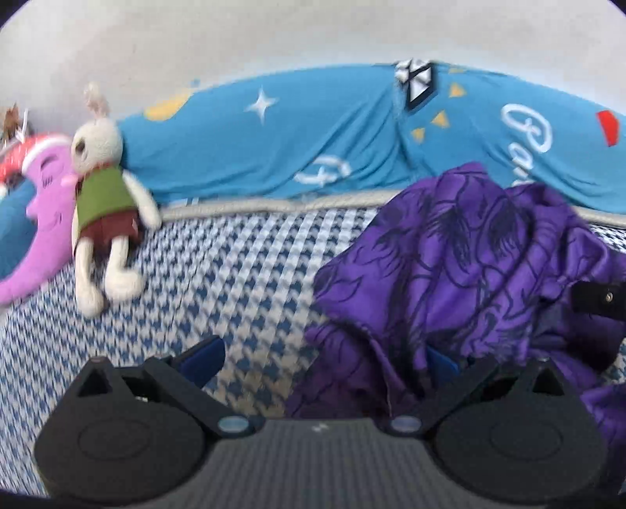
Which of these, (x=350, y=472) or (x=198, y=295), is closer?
(x=350, y=472)

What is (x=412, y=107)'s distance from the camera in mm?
299

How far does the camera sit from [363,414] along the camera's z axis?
0.153 metres

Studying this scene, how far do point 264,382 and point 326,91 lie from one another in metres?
0.331

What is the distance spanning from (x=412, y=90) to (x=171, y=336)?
0.379 meters

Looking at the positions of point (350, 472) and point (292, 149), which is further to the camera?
point (292, 149)

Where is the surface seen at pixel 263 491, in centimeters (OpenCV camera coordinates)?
(-1.0, 3.9, 4.0)

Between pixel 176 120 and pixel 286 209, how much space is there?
232mm

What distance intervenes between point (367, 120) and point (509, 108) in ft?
0.630

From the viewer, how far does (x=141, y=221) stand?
37.0cm

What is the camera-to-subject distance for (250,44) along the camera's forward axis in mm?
354

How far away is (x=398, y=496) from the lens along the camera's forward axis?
3.8 centimetres

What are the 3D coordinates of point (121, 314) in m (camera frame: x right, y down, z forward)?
(-0.231, 0.053, 0.280)

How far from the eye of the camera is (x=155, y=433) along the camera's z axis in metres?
0.050

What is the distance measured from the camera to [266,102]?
33.5 cm

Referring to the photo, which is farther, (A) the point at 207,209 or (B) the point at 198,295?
(A) the point at 207,209

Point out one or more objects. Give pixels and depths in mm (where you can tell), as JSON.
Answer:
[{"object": "bed", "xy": [243, 274], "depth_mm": 296}, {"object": "purple garment", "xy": [469, 266]}, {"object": "long blue printed pillow", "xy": [313, 144], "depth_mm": 347}, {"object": "plain pale wall", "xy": [273, 35], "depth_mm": 340}, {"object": "pink moon cushion", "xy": [47, 219]}, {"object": "plush rabbit", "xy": [104, 195], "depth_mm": 326}]

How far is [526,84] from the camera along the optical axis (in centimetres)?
25.6
